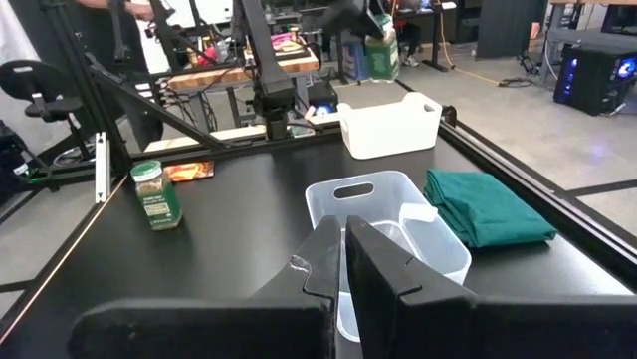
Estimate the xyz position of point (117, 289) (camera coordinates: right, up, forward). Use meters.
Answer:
(-0.282, -0.161, 0.451)

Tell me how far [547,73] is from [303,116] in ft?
13.203

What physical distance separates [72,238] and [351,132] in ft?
1.850

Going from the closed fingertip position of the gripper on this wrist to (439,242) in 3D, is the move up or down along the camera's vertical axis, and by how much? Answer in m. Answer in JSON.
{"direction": "down", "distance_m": 0.057}

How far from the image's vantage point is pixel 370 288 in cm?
7.5

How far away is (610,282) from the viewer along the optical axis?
0.368 meters

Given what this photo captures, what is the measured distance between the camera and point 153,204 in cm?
53.3

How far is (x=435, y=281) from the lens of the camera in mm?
63

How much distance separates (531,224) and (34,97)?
12.018 feet

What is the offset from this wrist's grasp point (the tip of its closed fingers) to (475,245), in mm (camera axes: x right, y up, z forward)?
(204, -74, 317)

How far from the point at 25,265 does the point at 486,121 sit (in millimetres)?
3640

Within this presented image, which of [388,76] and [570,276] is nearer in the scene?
[570,276]

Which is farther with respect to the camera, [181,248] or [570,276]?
[181,248]

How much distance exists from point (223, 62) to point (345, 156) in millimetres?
1449

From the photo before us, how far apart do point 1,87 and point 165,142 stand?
2.841 m

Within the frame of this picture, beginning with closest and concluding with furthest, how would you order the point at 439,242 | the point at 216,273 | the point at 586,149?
the point at 439,242, the point at 216,273, the point at 586,149

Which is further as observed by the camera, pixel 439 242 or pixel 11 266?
pixel 11 266

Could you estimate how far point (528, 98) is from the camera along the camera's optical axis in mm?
3288

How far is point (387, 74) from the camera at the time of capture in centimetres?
57.0

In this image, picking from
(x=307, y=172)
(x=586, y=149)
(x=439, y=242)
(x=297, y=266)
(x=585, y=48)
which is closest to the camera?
(x=297, y=266)

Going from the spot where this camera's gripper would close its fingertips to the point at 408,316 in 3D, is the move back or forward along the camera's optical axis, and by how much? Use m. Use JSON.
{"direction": "back", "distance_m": 0.054}

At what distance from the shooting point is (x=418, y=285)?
0.200 ft

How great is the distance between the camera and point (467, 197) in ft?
1.624

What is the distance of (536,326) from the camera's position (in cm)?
3.4

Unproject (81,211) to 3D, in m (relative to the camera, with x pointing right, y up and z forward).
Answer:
(-1.812, -0.270, 2.437)

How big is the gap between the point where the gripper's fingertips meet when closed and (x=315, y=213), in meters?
0.340

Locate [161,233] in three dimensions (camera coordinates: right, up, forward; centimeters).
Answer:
(-26.8, -9.9, 55.4)
